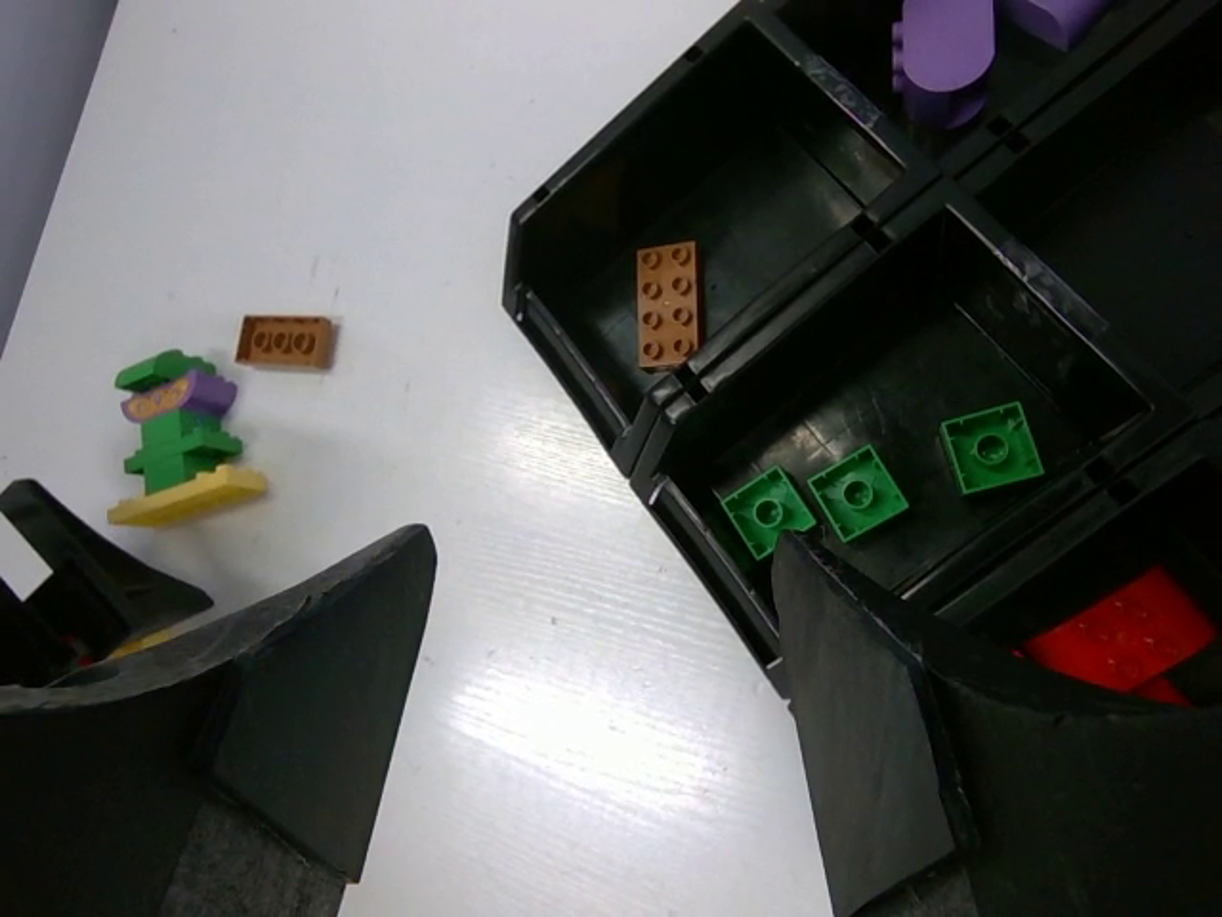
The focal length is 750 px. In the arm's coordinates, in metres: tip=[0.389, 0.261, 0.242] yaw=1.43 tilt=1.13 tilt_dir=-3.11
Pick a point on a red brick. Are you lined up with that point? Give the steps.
Red brick: at (1127, 631)
Going straight down, the gripper lands at: (781, 593)
Error right in the image ≈ 0.134 m
Error up in the image ≈ -0.017 m
Image right, in the arm's axes = (cos(yaw), sin(yaw)) = (cos(1.43), sin(1.43)) = (0.140, 0.990)
Image up, in the arm's axes = (-sin(yaw), cos(yaw)) = (-0.990, 0.140)
Move = error right × image right + error up × image up = 0.134 × (0.140, 0.990) + (-0.017) × (-0.990, 0.140) = (0.036, 0.130) m
Target = tip + move = (0.389, 0.261) + (0.036, 0.130) = (0.425, 0.391) m
Distance to move = √(0.036² + 0.130²) = 0.135 m
Lined up (within 0.02 m)? 0.135 ≥ 0.02, so no
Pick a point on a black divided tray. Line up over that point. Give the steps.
Black divided tray: at (573, 191)
Going straight down, the gripper lands at: (781, 593)
Error right in the image ≈ -0.073 m
Error up in the image ≈ 0.178 m
Image right, in the arm's axes = (cos(yaw), sin(yaw)) = (cos(1.43), sin(1.43)) = (0.140, 0.990)
Image up, in the arm's axes = (-sin(yaw), cos(yaw)) = (-0.990, 0.140)
Move = error right × image right + error up × image up = -0.073 × (0.140, 0.990) + 0.178 × (-0.990, 0.140) = (-0.186, -0.047) m
Target = tip + move = (0.389, 0.261) + (-0.186, -0.047) = (0.203, 0.214) m
Distance to move = √((-0.186)² + (-0.047)²) = 0.192 m
Already lined up (within 0.02 m)? 0.192 ≥ 0.02, so no
